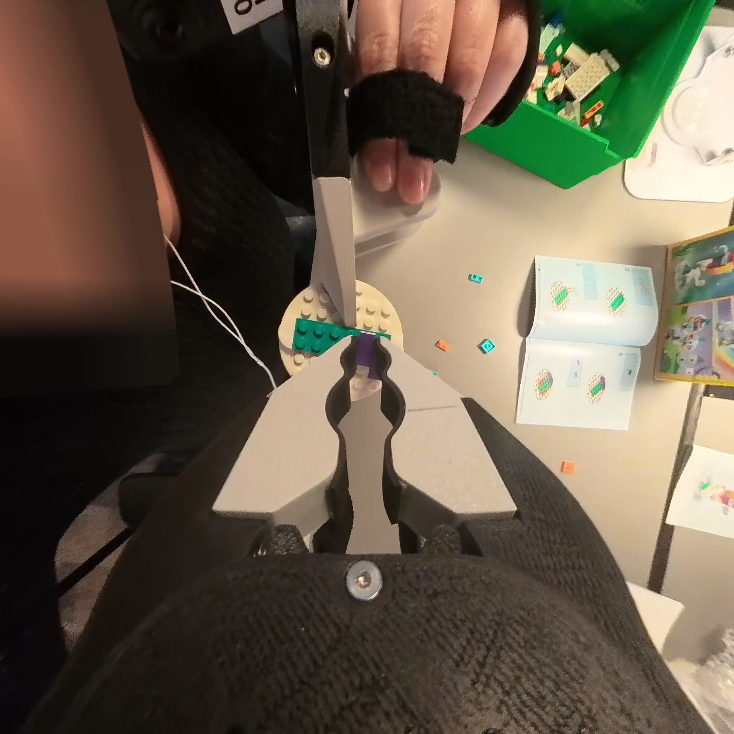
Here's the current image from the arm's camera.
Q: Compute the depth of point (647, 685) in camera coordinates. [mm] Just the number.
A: 42
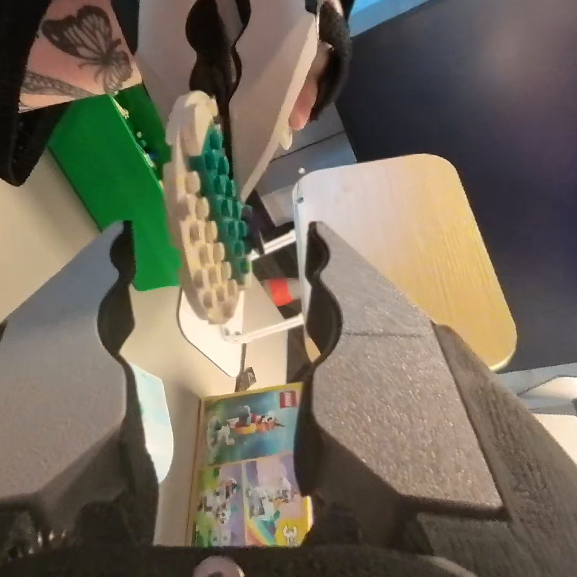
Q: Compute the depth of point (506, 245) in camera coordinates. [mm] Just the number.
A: 1831
